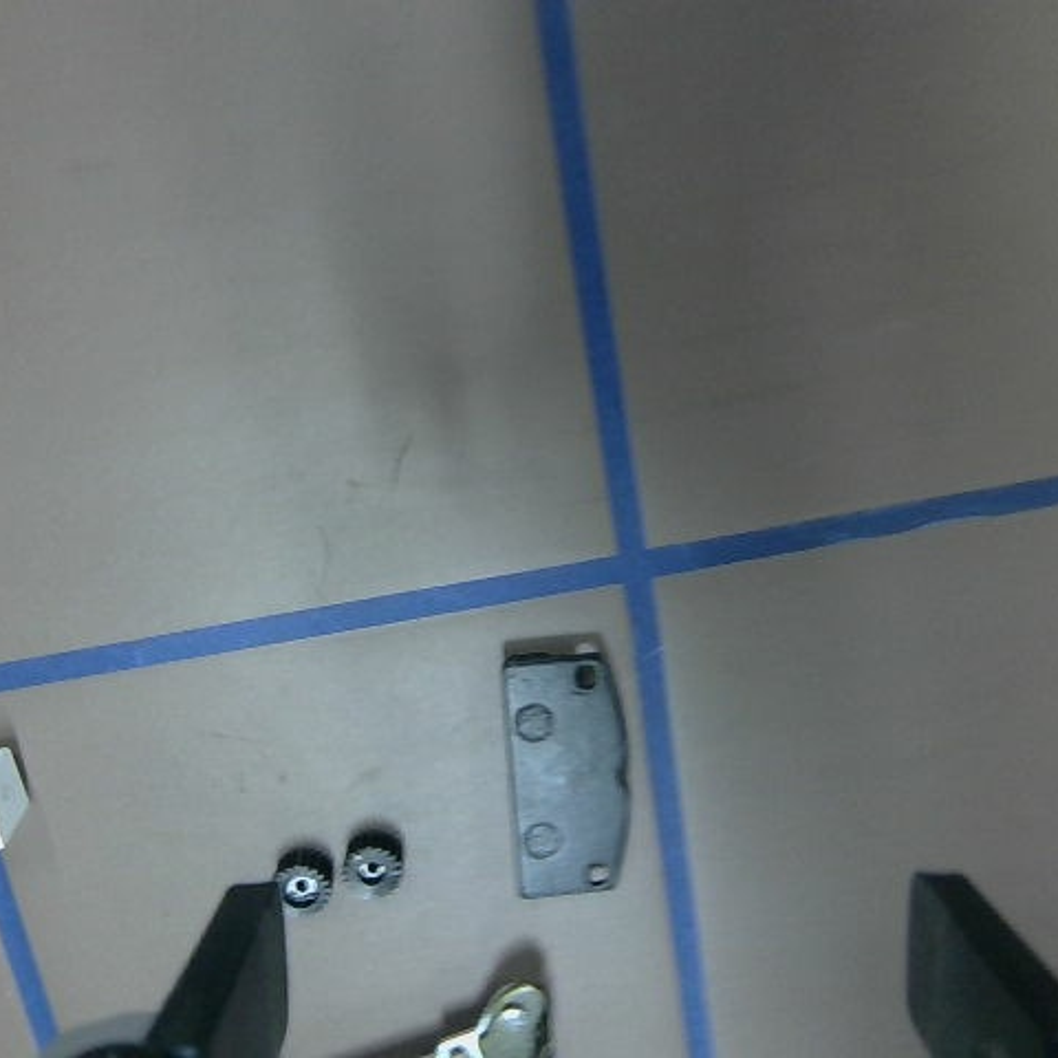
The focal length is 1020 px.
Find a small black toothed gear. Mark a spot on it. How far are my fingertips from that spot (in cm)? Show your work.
Where the fingertips would meet: pixel (590, 899), depth ~ 16.0 cm
Small black toothed gear: pixel (307, 869), depth ~ 36.2 cm
Forward = object depth - fingertip depth = 36.2 - 16.0 = 20.2 cm
Right of the fingertips ~ -8.4 cm
Down from the fingertips ~ 6.2 cm
Straight-line distance = sqrt(forward**2 + right**2 + down**2) = sqrt(20.2**2 + (-8.4)**2 + 6.2**2) = 22.7 cm
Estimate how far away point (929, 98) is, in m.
0.312
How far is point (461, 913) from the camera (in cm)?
37.5
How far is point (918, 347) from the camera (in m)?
0.331
